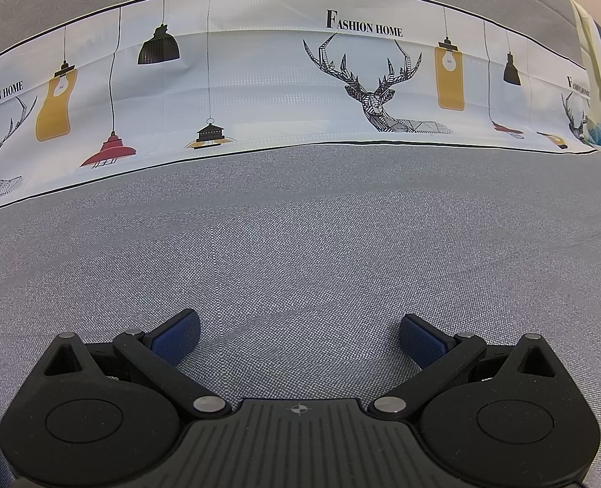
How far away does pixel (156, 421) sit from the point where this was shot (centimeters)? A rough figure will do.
5 cm.
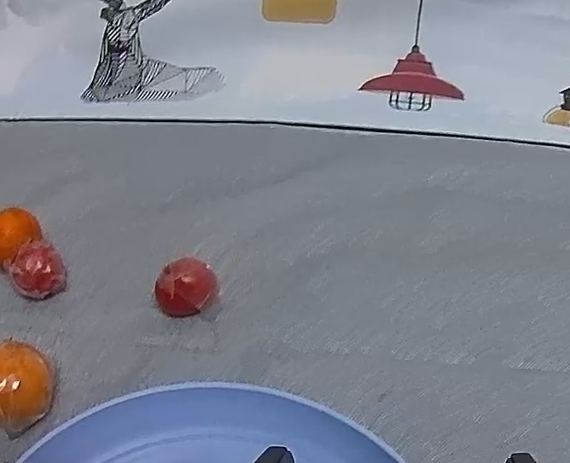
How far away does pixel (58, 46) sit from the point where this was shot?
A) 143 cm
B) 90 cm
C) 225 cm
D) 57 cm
D
